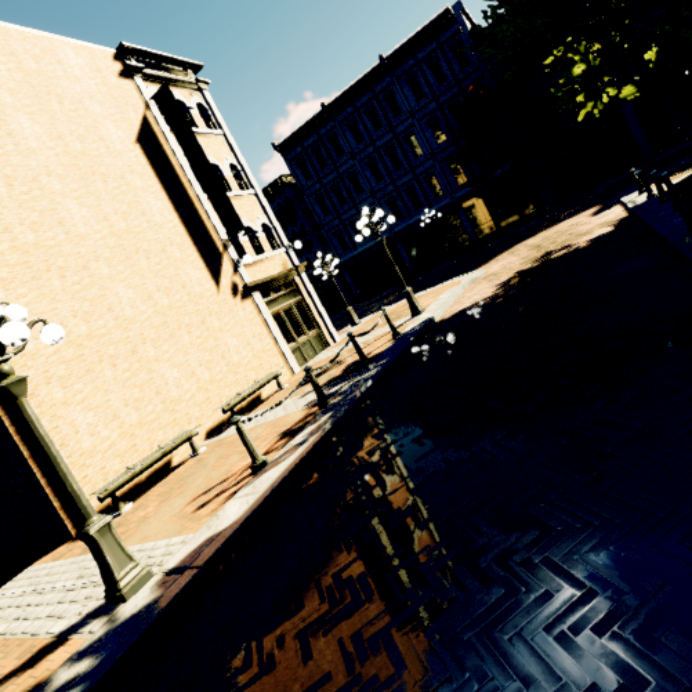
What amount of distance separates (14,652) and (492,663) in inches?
223

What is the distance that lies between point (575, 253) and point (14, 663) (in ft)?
40.5

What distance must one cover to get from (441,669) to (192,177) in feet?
49.1

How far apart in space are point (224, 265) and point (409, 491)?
38.2 feet

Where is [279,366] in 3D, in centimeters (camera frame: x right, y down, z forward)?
(-215, 61, 1475)

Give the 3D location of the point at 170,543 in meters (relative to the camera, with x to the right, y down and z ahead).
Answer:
(-2.21, 2.47, 5.97)

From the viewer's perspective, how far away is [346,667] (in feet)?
9.26

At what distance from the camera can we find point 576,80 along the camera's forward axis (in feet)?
38.3

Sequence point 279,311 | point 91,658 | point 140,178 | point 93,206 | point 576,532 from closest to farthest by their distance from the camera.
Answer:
point 576,532, point 91,658, point 93,206, point 140,178, point 279,311

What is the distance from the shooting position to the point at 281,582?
406 centimetres

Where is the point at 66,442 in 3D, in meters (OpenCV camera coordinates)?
(-5.59, 1.89, 9.37)

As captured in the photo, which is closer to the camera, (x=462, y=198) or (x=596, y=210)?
(x=596, y=210)

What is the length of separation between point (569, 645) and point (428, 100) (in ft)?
99.8

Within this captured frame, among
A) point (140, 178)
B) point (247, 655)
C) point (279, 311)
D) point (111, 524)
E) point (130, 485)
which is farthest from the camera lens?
point (279, 311)

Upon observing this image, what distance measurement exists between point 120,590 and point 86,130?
1186 centimetres

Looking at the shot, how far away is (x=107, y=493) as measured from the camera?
8.97m

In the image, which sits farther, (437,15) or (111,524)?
(437,15)

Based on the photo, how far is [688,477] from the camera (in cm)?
271

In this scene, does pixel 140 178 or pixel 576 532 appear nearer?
pixel 576 532

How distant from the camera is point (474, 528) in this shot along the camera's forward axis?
3.34 m

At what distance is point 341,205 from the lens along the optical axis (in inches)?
1271

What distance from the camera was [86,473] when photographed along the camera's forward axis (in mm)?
9472

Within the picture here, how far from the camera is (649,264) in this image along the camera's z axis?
692cm
